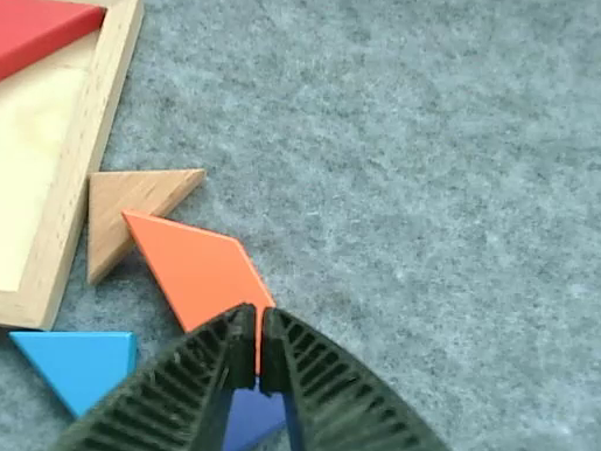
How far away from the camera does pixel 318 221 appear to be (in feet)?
0.561

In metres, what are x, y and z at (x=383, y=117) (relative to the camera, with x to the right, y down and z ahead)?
(0.029, -0.038, 0.187)

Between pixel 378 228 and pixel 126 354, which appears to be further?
pixel 378 228

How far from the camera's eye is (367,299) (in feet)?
0.535

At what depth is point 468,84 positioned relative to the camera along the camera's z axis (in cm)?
19.4

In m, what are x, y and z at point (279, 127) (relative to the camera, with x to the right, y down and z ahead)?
(-0.007, -0.034, 0.182)

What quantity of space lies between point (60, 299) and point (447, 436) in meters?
0.118

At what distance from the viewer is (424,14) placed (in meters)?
0.204

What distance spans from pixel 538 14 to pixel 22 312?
211 mm

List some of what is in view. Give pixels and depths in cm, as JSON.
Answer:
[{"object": "square wooden tray", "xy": [79, 213], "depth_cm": 15.9}, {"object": "light blue triangle", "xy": [79, 363], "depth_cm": 14.2}, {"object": "wooden triangle", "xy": [111, 195], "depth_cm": 15.9}, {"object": "orange parallelogram", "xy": [195, 265], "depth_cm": 14.8}]

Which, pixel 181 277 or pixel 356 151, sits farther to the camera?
pixel 356 151

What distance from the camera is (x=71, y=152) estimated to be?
16.4 cm

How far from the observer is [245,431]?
0.138 metres

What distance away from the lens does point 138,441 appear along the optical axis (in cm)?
8.4

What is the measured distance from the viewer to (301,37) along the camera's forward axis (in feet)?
0.646

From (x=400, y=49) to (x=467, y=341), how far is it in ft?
0.355

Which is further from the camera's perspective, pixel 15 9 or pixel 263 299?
pixel 15 9

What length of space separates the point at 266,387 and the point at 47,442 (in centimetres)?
7.1
